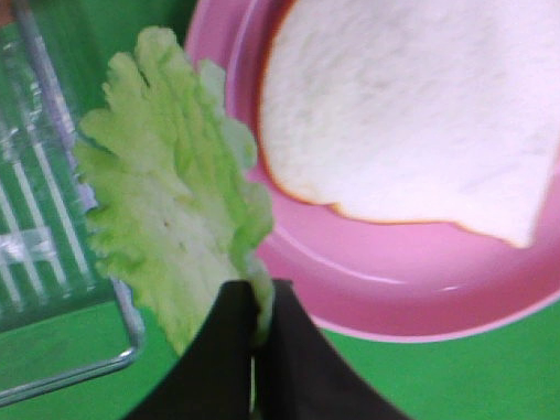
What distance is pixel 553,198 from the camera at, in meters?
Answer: Looking through the camera, pixel 553,198 is about 0.256 m away.
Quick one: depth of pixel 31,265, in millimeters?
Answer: Pixel 31,265 sits 245 mm from the camera.
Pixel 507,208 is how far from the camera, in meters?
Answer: Along the camera's viewing axis, pixel 507,208 is 0.239 m out.
